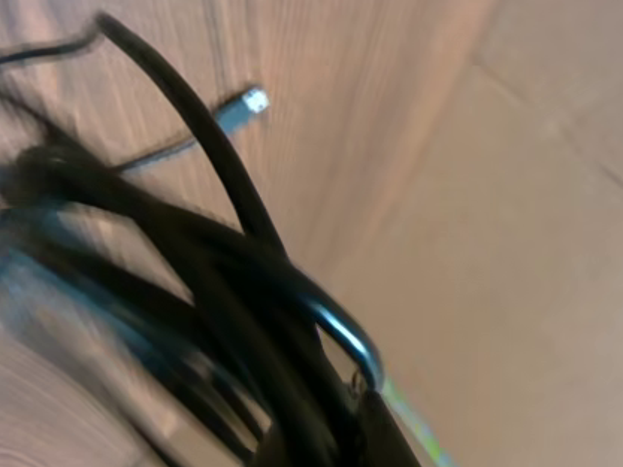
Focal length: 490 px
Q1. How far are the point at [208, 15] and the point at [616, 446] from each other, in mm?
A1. 649 millimeters

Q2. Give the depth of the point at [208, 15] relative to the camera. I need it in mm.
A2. 254 millimeters

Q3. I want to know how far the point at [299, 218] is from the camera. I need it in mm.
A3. 520 millimeters

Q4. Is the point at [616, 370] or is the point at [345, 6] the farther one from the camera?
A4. the point at [616, 370]

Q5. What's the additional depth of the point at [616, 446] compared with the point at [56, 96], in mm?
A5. 328 millimeters

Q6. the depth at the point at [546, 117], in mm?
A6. 453 millimeters

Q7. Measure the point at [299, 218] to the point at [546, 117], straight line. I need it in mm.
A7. 265 millimeters

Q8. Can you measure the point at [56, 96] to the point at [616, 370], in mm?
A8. 583 millimeters

